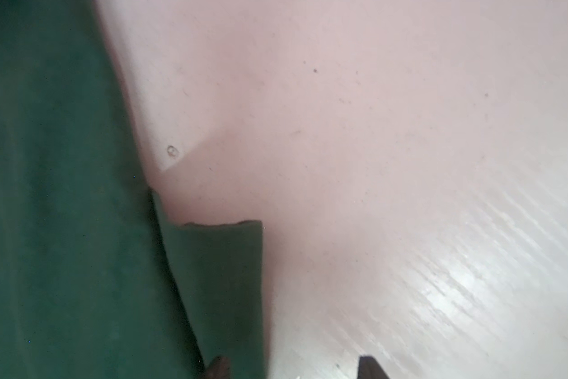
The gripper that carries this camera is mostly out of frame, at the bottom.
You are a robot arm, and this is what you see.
If the end effector travels 6.9 centimeters straight along where it's pointed, does it stop short of the shirt at column 14, row 258? Reply YES or NO. Answer: NO
Left of the end effector or right of it, where's the shirt at column 14, row 258? Tell me briefly. Answer: Left!
Which vertical adjustment, up or down in the camera picture, aims the jaws straight at the shirt at column 14, row 258? Tell me briefly. Answer: Needs to go up.
